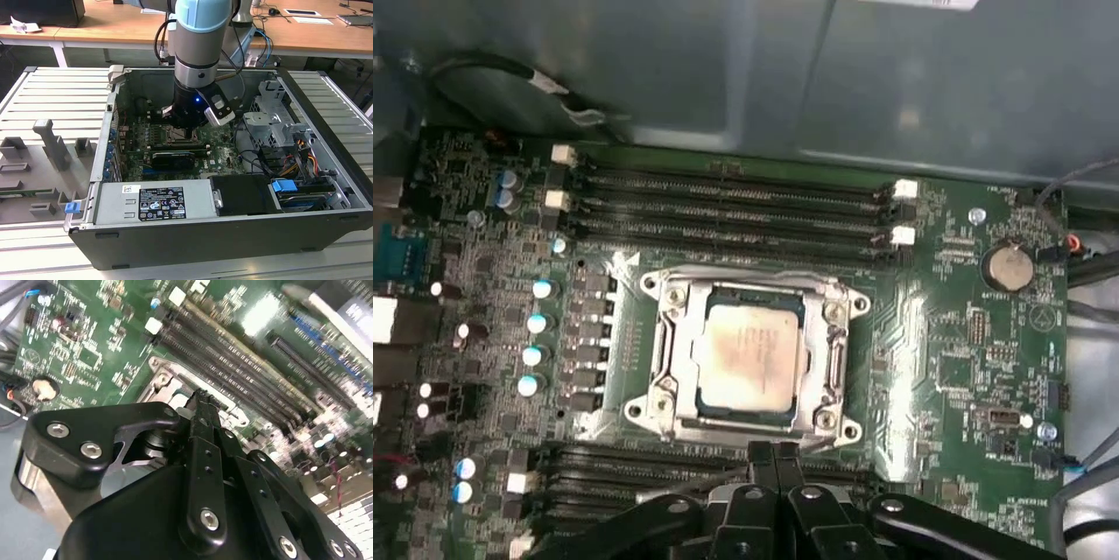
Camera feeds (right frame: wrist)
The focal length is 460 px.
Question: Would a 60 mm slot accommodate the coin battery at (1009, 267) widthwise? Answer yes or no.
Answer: yes

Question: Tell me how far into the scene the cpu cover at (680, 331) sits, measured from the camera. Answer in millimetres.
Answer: It's about 198 mm away.

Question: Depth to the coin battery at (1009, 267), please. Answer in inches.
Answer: Somewhere near 8.1 in.

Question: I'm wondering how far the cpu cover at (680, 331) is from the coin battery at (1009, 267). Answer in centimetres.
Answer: About 14.8 cm apart.

